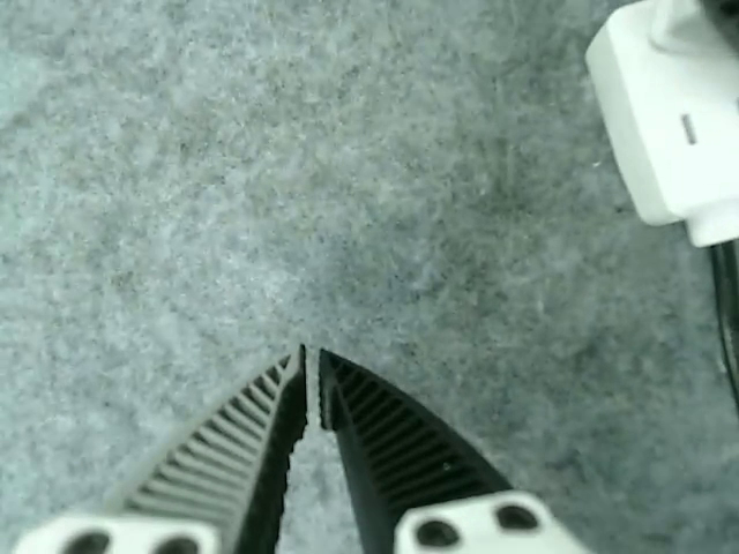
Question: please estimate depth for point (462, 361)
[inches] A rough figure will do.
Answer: 5

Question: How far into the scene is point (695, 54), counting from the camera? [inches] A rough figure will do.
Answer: 4

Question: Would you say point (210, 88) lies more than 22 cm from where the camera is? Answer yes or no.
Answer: No.

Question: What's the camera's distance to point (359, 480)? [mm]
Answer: 88

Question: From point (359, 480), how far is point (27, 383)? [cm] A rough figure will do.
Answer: 9

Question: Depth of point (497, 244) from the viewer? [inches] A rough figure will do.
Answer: 5

